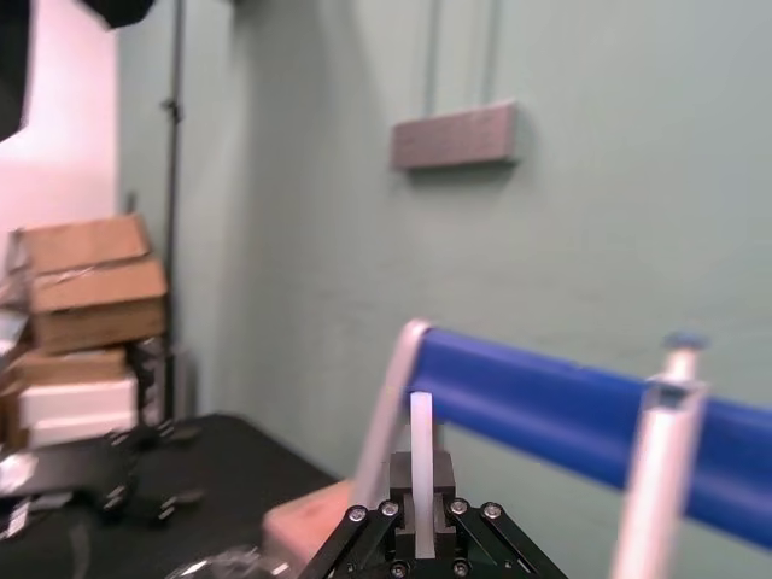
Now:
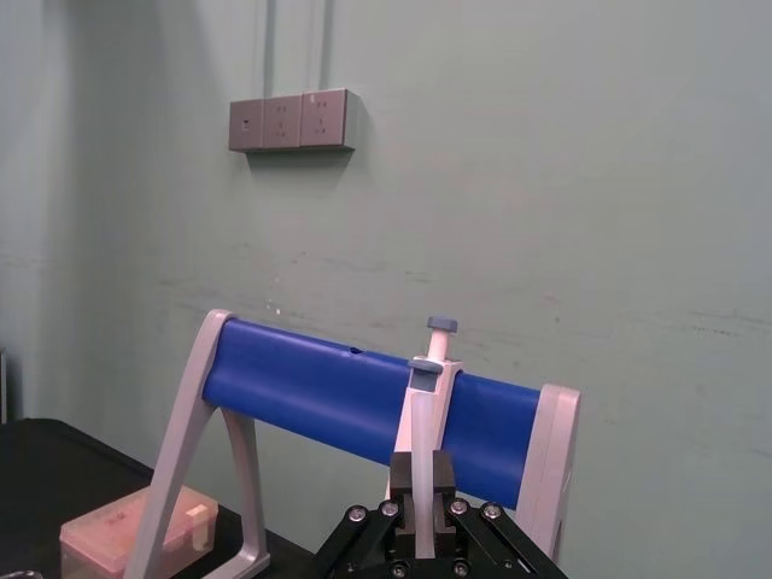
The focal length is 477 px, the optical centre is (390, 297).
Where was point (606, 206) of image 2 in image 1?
out of view
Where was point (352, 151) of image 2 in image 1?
[516, 164]
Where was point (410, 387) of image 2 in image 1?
[657, 407]
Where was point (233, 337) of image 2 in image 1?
[435, 347]
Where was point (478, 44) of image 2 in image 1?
[664, 40]
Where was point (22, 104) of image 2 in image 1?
[210, 141]
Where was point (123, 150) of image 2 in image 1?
[292, 175]
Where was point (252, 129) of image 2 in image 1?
[415, 148]
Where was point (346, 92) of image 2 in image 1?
[511, 106]
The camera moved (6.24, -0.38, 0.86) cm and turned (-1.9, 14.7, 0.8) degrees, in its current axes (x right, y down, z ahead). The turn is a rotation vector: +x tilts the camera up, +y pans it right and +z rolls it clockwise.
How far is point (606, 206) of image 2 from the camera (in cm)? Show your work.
Match in image 1: out of view, so can't triangulate
Estimated depth ≈ 58.7 cm
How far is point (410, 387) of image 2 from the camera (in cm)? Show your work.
Match in image 1: (657, 407)
Lens distortion: small
With the camera's turn undone = (657, 407) rotated by (1.9, -14.7, -0.8) degrees = (514, 378)
Disparity in x = 514 − 410 = 104 px
Pixels from centre = 514 − 390 = 124 px
Depth = (focal length × move right − pixels from centre × move ahead) ÷ disparity = (477 × 6.24 − 124 × 0.86) ÷ 104 = (2976.48 − 106.64) ÷ 104 = 2869.84 ÷ 104 = 27.6 cm
